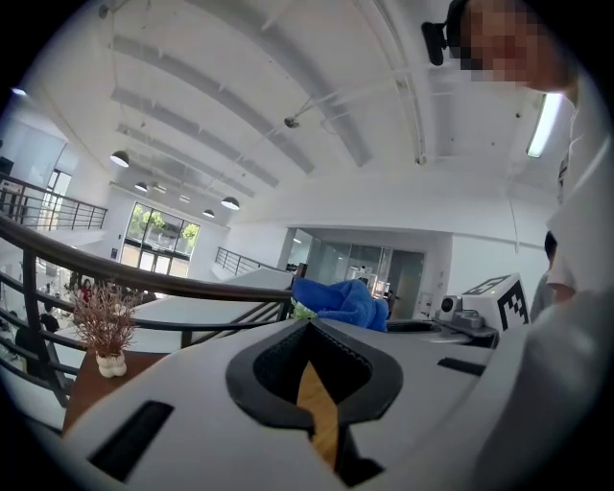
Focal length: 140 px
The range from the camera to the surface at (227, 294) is two feet.
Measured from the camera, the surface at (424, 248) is ten feet away.
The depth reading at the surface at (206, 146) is nine feet.
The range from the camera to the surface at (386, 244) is twelve feet.
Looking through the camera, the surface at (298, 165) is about eleven feet away.
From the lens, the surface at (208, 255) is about twenty-one feet away.
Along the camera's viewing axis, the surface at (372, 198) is eight feet out.
